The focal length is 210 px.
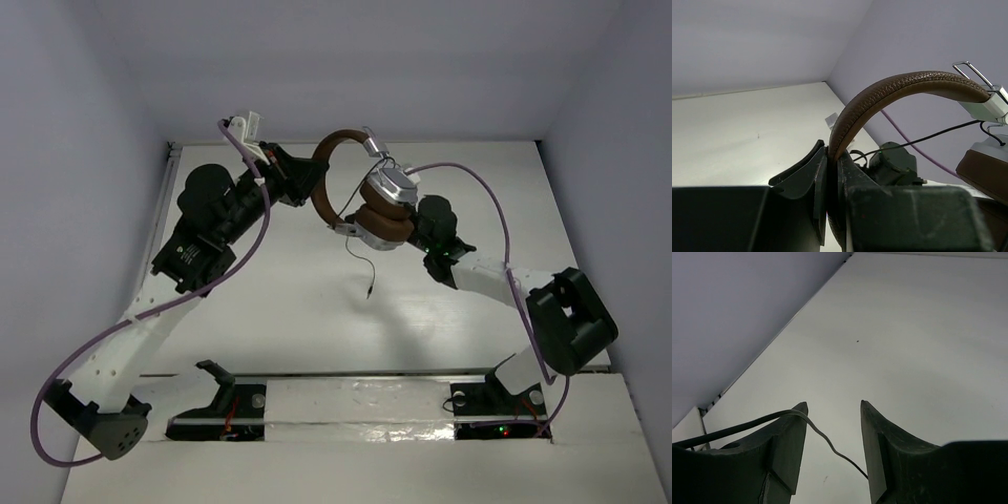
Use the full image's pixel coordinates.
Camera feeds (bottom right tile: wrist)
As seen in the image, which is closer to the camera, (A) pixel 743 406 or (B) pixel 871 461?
(B) pixel 871 461

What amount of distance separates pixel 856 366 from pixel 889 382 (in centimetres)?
8.1

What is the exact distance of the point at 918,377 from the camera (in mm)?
339

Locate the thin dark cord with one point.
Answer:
[826,439]

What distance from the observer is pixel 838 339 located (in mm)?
481

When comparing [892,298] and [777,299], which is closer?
[892,298]

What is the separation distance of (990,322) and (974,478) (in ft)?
1.271

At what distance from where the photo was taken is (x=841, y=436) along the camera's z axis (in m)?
0.351

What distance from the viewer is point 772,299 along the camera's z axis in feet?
2.096

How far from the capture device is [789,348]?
0.559m

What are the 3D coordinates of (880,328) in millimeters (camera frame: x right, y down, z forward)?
(83, -108, 436)

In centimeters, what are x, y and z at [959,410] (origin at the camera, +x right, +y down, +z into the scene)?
(16.5, 4.3, 28.5)

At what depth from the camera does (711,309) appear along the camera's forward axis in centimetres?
56.0

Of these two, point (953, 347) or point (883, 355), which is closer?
point (953, 347)

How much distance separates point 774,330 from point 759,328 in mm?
48

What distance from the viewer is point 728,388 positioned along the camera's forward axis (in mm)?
628

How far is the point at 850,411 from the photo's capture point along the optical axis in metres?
0.368

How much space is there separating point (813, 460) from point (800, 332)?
0.350m
